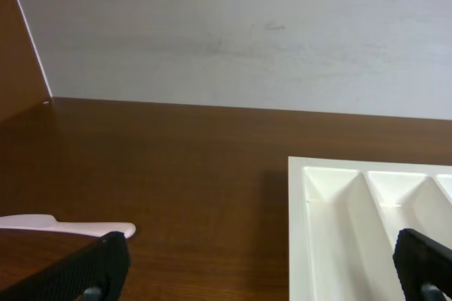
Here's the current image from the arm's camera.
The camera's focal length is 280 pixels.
From the end effector fingertips to the white plastic utensil at <34, 222> it is 0.351 m.
